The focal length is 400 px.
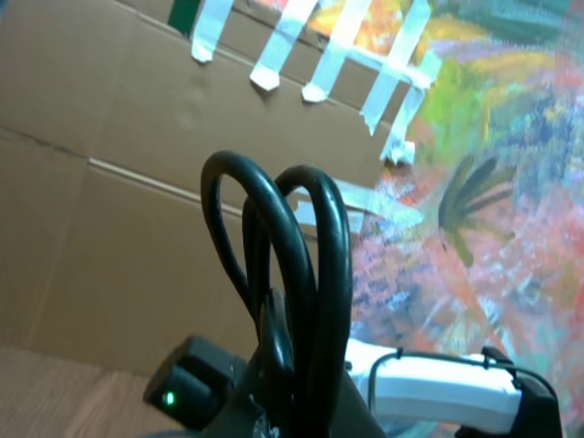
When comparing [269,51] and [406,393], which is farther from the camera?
[269,51]

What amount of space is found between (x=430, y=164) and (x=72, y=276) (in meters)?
0.848

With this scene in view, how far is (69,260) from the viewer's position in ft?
2.770

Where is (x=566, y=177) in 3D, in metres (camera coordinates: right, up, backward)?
(0.736, 0.113, -1.028)

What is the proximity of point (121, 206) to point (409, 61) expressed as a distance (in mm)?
709

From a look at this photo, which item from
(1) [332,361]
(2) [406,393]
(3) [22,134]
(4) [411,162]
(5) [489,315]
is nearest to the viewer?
(1) [332,361]

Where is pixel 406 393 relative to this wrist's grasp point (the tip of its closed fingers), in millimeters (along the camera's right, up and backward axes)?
(105, -129, -268)

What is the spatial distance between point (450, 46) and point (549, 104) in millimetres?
314

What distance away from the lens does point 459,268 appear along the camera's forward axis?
1027mm

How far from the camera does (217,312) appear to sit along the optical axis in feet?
3.033

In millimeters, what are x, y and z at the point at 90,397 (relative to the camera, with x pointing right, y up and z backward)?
(-404, -358, -801)

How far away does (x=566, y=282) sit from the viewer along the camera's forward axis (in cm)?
110.0

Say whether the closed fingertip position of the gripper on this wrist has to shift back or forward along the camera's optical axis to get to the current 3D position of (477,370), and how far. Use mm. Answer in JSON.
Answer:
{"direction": "forward", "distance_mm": 296}

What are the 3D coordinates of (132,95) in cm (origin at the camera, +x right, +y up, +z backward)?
(-31.9, 24.7, -79.9)

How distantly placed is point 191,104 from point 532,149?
0.845m

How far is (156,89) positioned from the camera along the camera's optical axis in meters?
0.805

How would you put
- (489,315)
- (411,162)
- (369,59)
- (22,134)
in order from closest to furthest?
(22,134)
(369,59)
(411,162)
(489,315)

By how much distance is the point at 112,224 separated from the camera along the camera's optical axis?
843 millimetres

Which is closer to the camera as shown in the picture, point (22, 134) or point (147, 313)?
point (22, 134)

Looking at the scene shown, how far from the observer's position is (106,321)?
0.884 metres

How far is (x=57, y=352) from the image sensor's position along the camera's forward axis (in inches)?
34.65

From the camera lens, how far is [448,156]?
37.65 inches

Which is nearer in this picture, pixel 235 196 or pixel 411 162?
pixel 235 196

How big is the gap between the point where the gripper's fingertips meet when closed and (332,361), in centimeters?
2.8

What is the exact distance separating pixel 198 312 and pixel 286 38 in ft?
2.080

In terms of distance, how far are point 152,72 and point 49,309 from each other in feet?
1.796

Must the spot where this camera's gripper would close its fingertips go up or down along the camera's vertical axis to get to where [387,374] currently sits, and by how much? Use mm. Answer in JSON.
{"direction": "down", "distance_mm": 109}
